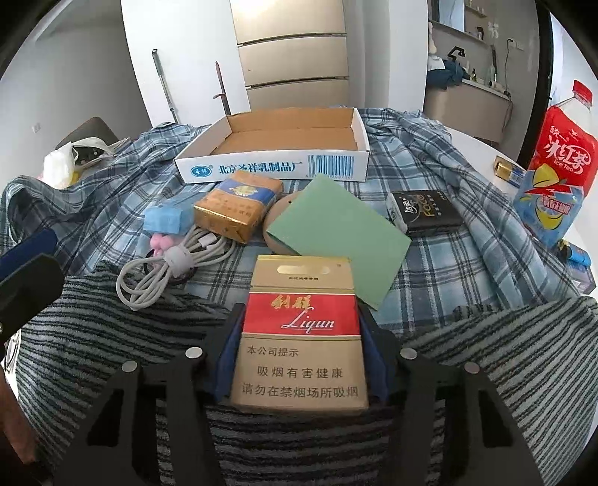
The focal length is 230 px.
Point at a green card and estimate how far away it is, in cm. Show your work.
Location: (340, 239)
Opposite edges: (291, 202), (397, 274)
Size in the image = sqrt((397 - 291)**2 + (274 - 202)**2) = 128 px
True size ~ 9.6 cm
Distance from the camera = focal length * true size / size in the image = 230 * 9.6 / 128 = 17.2 cm
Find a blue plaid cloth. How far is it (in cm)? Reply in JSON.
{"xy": [467, 262], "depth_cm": 16.4}
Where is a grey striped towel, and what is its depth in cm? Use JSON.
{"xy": [112, 337], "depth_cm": 11.0}
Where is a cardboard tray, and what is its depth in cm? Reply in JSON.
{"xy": [273, 166], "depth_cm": 24.7}
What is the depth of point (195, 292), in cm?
17.2
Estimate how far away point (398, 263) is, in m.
0.17
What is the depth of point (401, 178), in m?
0.25
